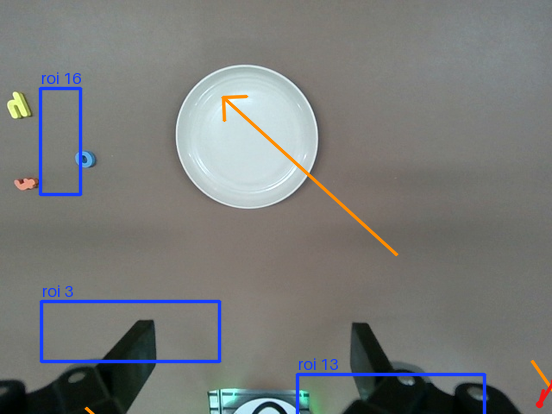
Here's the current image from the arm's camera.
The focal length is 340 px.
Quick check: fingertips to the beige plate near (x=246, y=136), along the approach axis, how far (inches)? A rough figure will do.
About 13 in
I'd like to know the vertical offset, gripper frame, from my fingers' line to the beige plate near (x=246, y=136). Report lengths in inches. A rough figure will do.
5 in up
